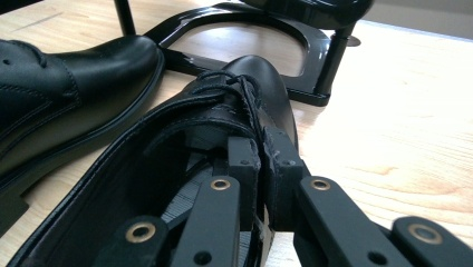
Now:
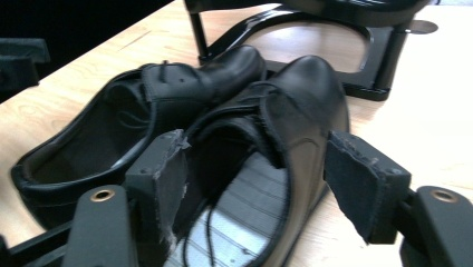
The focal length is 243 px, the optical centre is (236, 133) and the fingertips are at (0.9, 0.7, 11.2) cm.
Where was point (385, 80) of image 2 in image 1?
[326, 85]
